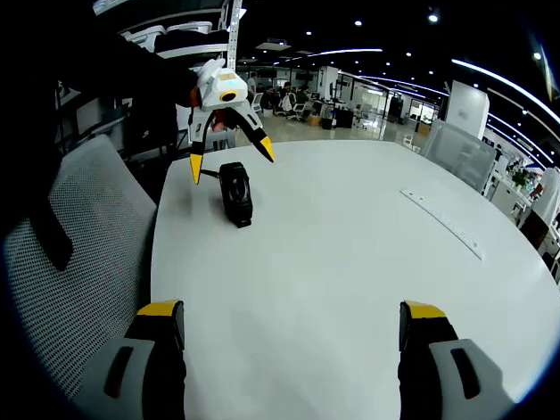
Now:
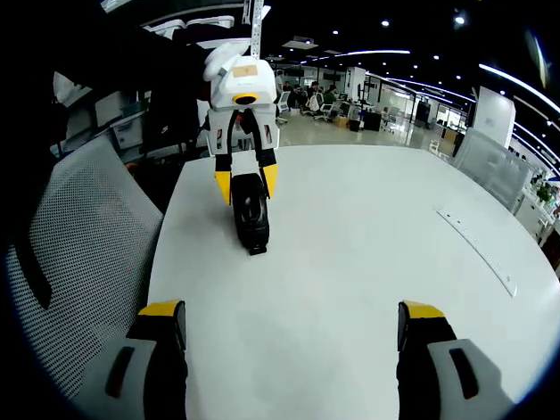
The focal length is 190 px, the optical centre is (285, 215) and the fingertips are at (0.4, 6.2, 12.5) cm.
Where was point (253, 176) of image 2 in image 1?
[237, 163]
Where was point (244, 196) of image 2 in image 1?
[232, 178]
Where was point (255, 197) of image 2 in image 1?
[240, 178]
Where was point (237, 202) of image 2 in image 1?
[226, 183]
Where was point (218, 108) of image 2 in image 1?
[207, 107]
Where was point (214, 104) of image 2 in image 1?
[204, 104]
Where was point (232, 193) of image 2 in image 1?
[221, 180]
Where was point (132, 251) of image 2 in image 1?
[129, 245]
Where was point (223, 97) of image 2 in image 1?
[213, 96]
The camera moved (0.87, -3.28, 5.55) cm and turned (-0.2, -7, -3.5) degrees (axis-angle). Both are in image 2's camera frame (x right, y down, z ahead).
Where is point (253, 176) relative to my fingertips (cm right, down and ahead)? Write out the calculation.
Same point in image 1: (237, 163)
Lens distortion: too large to triangulate
Depth by eye: about 25.5 cm
Right of the camera: about -4.4 cm
Down from the camera: about -5.4 cm
From the fingertips = (right, down, depth) - fingertips = (-4.4, -5.4, 25.5) - (0.4, 6.2, 12.5) = (-4.8, -11.6, 13.0) cm
Would the fingertips close on that exact spot? no
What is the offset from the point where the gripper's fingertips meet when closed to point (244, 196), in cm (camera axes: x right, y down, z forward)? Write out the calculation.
Same point in image 1: (232, 178)
Lens distortion: too large to triangulate
Depth by eye: about 23.6 cm
Right of the camera = (x - centre x) * depth / focal length = (244 - 285) * 23.6 / 190 = -5.1 cm
Down from the camera = (y - centre y) * depth / focal length = (196 - 215) * 23.6 / 190 = -2.4 cm
From the fingertips = (right, down, depth) - fingertips = (-5.1, -2.4, 23.6) - (0.4, 6.2, 12.5) = (-5.5, -8.6, 11.1) cm
Would the fingertips close on that exact spot? no
